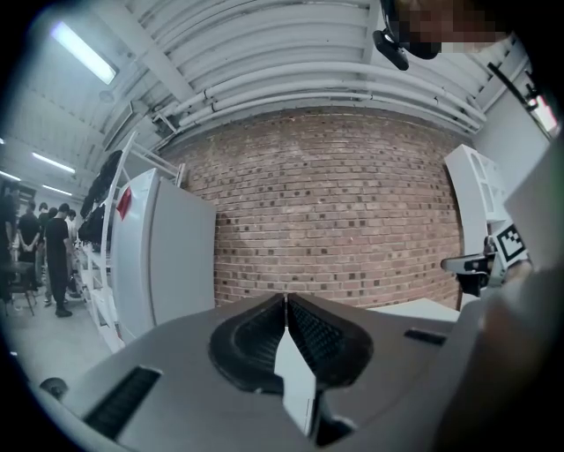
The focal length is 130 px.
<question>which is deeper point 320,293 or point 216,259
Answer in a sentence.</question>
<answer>Point 216,259 is the more distant one.</answer>
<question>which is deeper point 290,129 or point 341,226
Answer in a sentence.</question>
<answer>Point 290,129 is the more distant one.</answer>
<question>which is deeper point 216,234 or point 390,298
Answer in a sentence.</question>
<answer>Point 216,234 is the more distant one.</answer>
